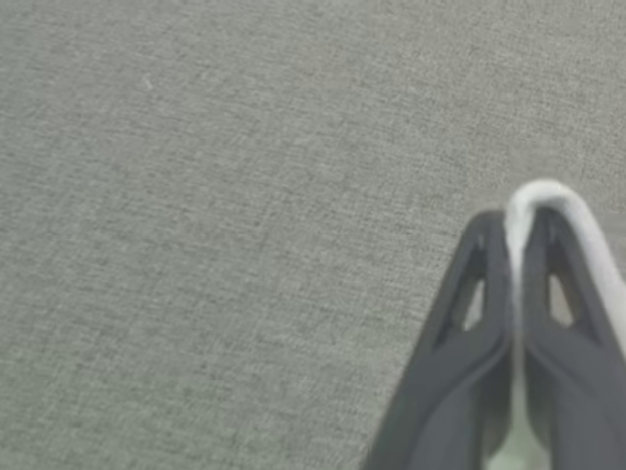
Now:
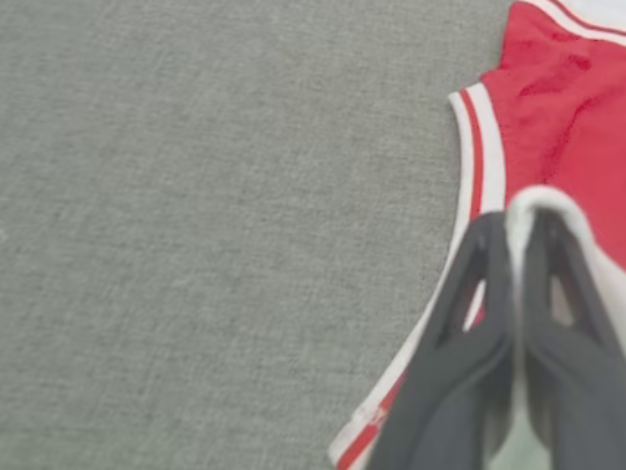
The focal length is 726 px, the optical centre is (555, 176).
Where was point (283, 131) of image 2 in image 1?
[407, 36]
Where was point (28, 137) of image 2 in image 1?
[180, 15]
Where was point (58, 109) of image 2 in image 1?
out of view
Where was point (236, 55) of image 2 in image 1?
out of view
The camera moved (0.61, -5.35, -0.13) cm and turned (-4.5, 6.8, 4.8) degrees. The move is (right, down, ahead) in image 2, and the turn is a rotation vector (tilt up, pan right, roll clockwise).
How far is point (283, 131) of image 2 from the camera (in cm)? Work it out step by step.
In image 1: (407, 36)
Lens distortion: small
With the camera's turn undone = (407, 36) rotated by (4.5, -6.8, -4.8) degrees = (297, -13)
Disparity in y = -13 - 131 = -144 px
Pixels from centre = -13 - 176 = -189 px
Depth = (focal length × move down - pixels from centre × move ahead) / disparity = (726 × (-5.35) - (-189) × (-0.13)) / (-144) = (-3884.1 - 24.57) / (-144) = -3908.67 / (-144) = 27.1 cm
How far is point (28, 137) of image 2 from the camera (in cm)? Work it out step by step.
In image 1: (180, 15)
Lens distortion: too large to triangulate
Depth ≈ 24.6 cm
